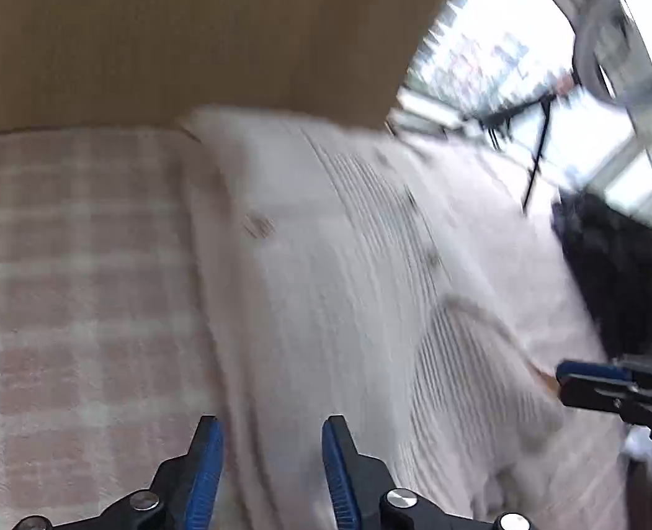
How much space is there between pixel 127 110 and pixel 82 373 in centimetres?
18.0

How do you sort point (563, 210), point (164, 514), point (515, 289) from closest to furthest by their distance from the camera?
point (164, 514) → point (515, 289) → point (563, 210)

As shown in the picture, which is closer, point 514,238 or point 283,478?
point 283,478

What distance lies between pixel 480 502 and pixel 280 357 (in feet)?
0.457

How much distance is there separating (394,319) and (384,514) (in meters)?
0.094

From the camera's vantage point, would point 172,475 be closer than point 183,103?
Yes

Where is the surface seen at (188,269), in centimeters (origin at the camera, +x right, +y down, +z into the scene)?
(-6.5, 0.1, 17.3)

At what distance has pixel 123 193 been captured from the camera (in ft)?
0.596

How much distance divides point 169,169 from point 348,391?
16.4 cm

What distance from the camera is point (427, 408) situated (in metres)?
0.148

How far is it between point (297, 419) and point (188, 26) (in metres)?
0.226

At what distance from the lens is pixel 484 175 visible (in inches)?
18.40

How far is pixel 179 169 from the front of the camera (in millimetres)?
213

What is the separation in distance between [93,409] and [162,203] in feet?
0.380

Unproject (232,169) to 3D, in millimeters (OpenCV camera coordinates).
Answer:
(-43, -46, 173)

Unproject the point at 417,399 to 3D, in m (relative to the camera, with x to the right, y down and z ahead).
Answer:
(0.039, 0.053, 0.147)

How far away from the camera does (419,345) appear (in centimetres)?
16.0

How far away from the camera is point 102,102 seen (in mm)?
202

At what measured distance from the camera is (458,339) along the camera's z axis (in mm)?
171

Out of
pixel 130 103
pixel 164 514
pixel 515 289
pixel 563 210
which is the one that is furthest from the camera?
pixel 563 210

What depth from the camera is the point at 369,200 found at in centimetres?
18.8

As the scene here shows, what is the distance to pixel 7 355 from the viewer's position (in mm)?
106

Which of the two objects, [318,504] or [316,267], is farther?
[316,267]
